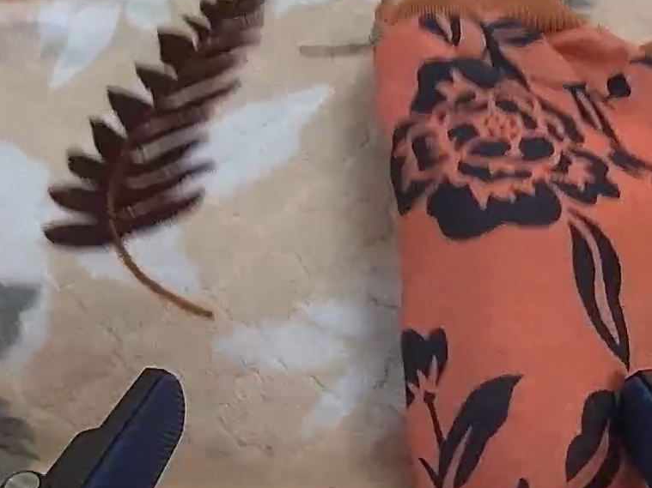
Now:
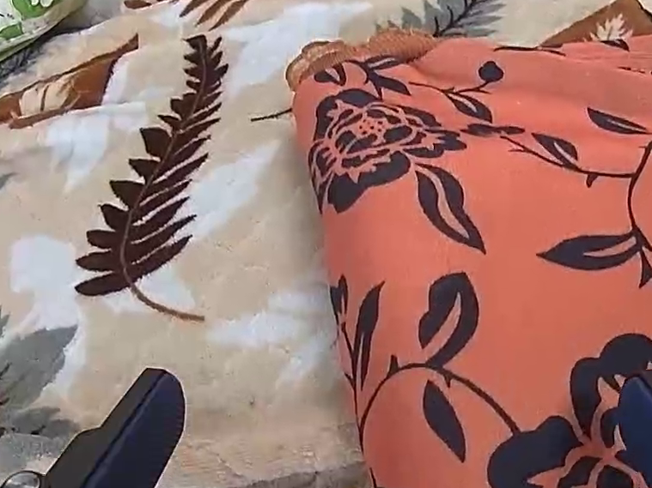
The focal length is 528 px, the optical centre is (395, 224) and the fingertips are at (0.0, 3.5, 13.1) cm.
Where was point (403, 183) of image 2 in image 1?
[553, 236]
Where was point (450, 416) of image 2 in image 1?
out of view
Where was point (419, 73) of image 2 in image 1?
[547, 58]
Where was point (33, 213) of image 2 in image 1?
[5, 112]
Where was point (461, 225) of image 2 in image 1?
[614, 323]
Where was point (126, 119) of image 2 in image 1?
[142, 13]
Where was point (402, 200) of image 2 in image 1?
[551, 263]
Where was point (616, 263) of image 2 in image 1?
out of view
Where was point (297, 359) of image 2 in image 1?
[333, 398]
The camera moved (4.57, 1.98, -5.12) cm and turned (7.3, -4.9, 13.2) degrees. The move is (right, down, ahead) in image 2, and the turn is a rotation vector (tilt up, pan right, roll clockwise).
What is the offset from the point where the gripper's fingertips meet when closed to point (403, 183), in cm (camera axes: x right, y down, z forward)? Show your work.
In image 1: (553, 236)
Lens distortion: small
With the camera's turn undone = (553, 236) rotated by (-7.3, 4.9, -13.2) degrees = (611, 261)
Disparity in x = 611 - 403 = 208 px
Pixels from centre = 611 - 395 = 216 px
Depth = (focal length * move right - pixels from centre * move ahead) / disparity = (528 * 4.57 - 216 * (-5.12)) / 208 = (2412.96 - (-1105.92)) / 208 = 3518.88 / 208 = 16.9 cm
Right of the camera = (x - centre x) * depth / focal length = (403 - 395) * 16.9 / 528 = 0.3 cm
Down from the camera = (y - centre y) * depth / focal length = (183 - 224) * 16.9 / 528 = -1.3 cm
Offset = (right, down, depth) - fingertips = (0.3, -1.3, 16.9) - (0.0, 3.5, 13.1) = (0.3, -4.8, 3.8) cm
Is that point where the fingertips would close? no
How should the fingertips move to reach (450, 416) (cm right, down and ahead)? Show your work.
In image 1: out of view, so can't triangulate
Estimated depth ~ 12.2 cm
Right of the camera ~ 1.3 cm
Down from the camera ~ 4.7 cm
Offset = (right, down, depth) - fingertips = (1.3, 4.7, 12.2) - (0.0, 3.5, 13.1) = (1.3, 1.2, -0.9) cm
Is that point where the fingertips would close? yes
